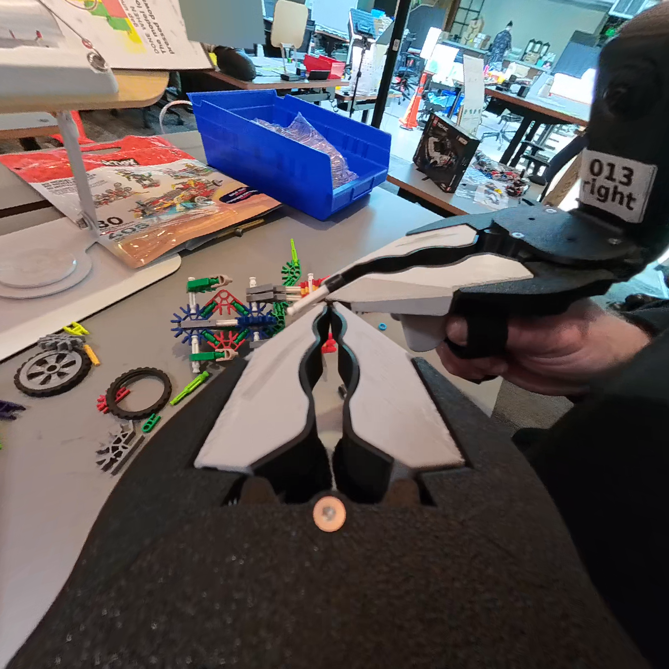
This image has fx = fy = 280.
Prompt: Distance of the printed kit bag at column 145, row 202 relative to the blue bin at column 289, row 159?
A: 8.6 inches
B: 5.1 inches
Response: A

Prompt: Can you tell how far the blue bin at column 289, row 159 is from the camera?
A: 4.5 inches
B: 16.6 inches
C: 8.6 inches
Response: B

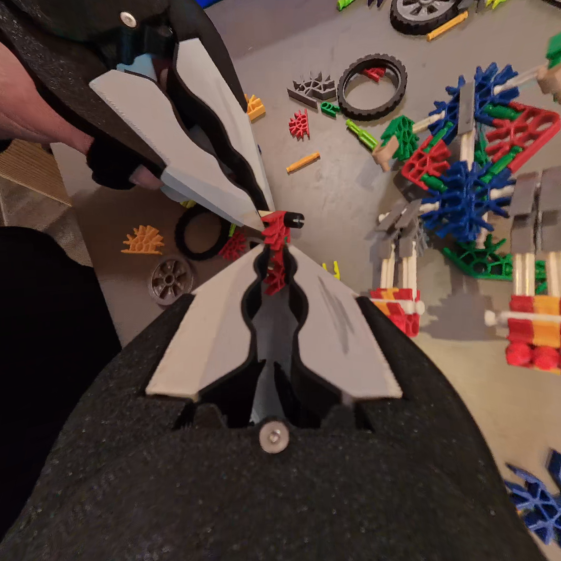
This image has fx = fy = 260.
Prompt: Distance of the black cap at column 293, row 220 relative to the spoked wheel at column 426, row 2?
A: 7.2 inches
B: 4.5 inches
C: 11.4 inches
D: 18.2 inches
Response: A

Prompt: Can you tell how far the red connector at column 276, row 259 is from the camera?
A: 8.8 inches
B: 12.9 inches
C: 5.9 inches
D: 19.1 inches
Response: C

